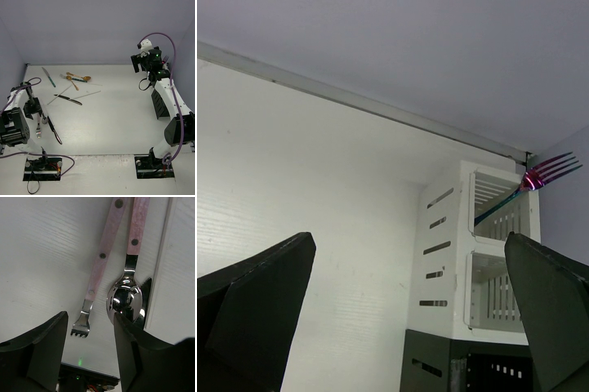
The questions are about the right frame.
### How far must I translate sideways so my jaws align with the iridescent fork located at <545, 173>? Report lengths in cm. Number only. Use signs: + is left.
-16

### State the lateral offset of the white container located at <475, 253> with respect to the gripper tips. Report lengths in cm. Number only. Positive means left.
-7

### Please tell me the depth of the white container located at <475, 253> as seen from the camera. Report lengths in cm. Number only.
34

